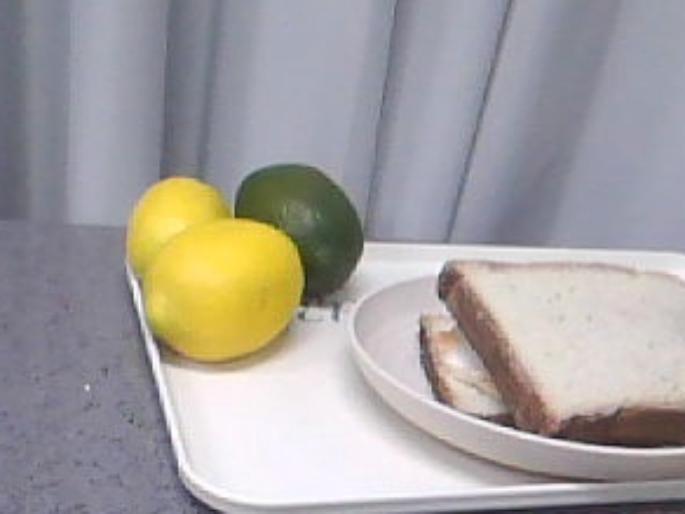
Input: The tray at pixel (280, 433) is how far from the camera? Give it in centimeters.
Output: Somewhere near 49.4 cm.
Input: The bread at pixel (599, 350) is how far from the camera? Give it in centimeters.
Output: Somewhere near 50.0 cm.
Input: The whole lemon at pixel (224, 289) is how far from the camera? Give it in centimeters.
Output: Somewhere near 51.2 cm.
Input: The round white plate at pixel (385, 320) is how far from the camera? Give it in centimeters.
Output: Somewhere near 59.6 cm.
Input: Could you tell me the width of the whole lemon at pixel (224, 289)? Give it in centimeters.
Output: Roughly 7.5 cm.
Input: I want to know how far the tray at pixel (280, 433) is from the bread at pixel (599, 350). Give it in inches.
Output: Just about 5.6 in.
